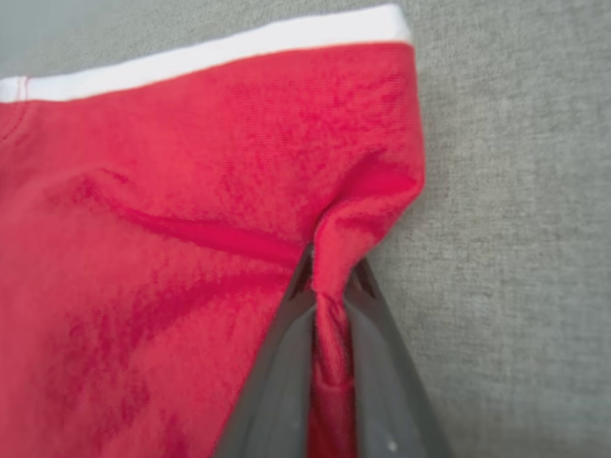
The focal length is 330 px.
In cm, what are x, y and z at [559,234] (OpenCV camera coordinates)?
(6.3, 0.1, 7.8)

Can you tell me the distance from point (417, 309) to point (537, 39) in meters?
0.086

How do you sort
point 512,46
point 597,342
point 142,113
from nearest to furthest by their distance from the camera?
point 597,342 → point 512,46 → point 142,113

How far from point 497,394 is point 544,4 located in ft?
0.369

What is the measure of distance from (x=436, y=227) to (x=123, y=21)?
0.832 ft

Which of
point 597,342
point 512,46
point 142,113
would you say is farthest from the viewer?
point 142,113

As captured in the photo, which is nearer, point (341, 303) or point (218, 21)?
point (341, 303)

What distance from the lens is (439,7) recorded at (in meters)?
0.109

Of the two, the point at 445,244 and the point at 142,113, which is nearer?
the point at 445,244

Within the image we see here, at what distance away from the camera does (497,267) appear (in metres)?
0.082

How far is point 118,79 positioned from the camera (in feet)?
0.592

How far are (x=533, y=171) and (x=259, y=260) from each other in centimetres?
8.2

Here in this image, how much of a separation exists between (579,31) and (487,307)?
0.272ft

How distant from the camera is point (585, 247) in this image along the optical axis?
7.5 cm

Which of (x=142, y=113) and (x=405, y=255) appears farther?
(x=142, y=113)

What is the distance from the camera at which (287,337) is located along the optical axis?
7.0 cm

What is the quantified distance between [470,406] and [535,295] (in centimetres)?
3.2

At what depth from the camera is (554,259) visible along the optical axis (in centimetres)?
7.7

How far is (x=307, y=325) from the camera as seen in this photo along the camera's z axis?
0.073 meters

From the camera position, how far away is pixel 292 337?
0.229 ft

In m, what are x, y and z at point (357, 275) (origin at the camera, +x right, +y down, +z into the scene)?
(0.014, 0.012, 0.085)

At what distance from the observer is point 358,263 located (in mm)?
86

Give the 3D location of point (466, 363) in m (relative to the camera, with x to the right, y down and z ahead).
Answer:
(0.041, 0.034, 0.081)
